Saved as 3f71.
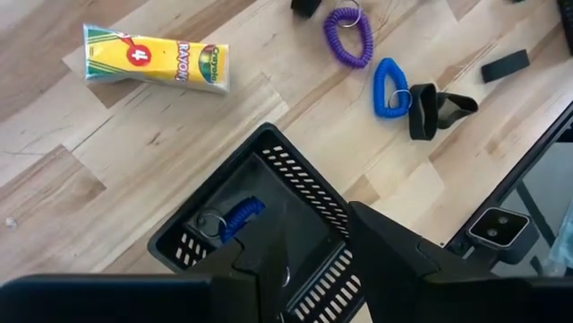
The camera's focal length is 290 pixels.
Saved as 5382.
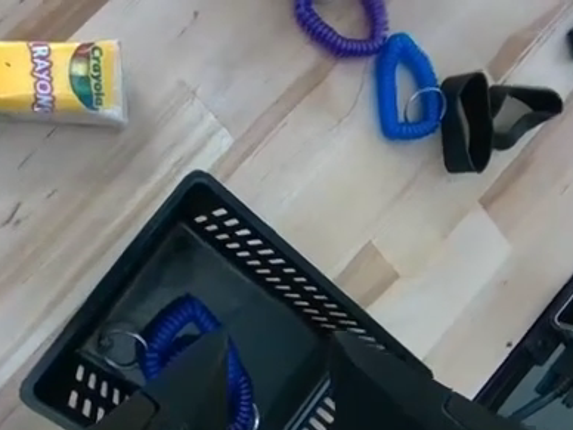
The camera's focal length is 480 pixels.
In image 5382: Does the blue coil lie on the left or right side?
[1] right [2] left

[1]

